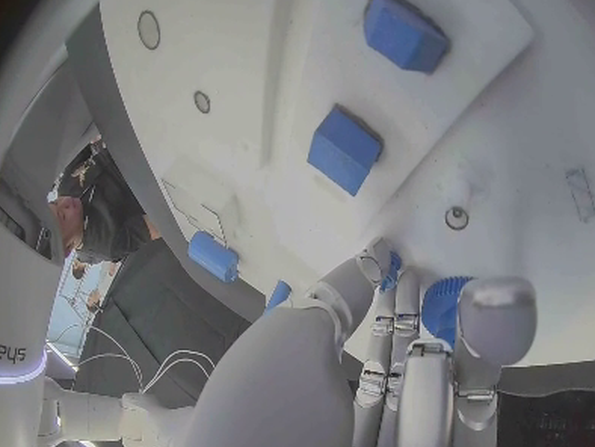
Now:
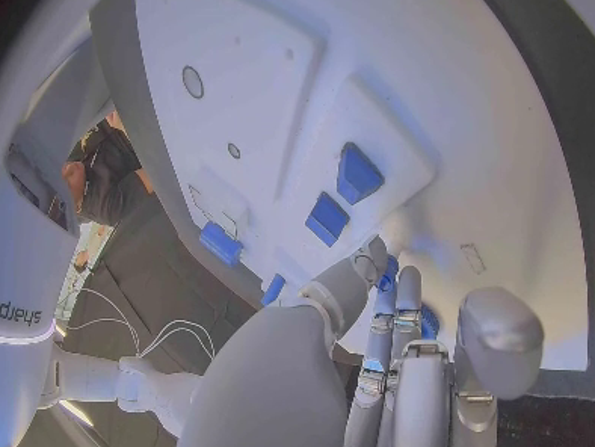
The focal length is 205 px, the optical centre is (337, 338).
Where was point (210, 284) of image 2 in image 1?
[220, 312]
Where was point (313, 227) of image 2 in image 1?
[323, 161]
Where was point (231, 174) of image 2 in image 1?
[206, 147]
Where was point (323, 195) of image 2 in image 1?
[337, 110]
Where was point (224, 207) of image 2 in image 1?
[203, 198]
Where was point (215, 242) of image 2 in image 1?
[205, 254]
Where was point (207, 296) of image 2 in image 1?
[217, 324]
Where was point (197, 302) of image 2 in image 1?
[207, 331]
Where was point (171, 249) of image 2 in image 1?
[178, 280]
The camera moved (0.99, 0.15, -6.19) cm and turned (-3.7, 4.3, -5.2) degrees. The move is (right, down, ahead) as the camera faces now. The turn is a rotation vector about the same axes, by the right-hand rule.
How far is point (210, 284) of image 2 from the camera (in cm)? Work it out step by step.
In image 1: (220, 312)
Lens distortion: too large to triangulate
Estimated depth ≈ 117.1 cm
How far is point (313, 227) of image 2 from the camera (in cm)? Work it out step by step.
In image 1: (323, 161)
Lens distortion: too large to triangulate
Estimated depth ≈ 11.9 cm
